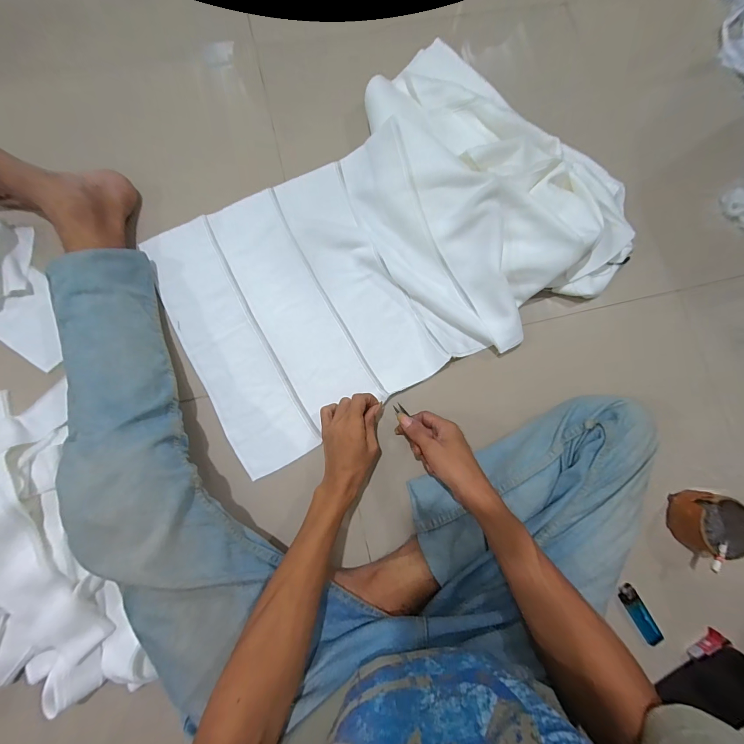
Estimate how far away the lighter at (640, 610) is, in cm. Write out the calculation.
Opposite edges: (621, 584), (658, 644)
True span ≈ 9.7 cm
Span in pixels = √((658 − 621)² + (644 − 584)²) = 70 px
Focal length ≈ 330 px
Distance from the camera = focal length × true span ÷ span in pixels = 330 × 9.7 ÷ 70 = 45.7 cm
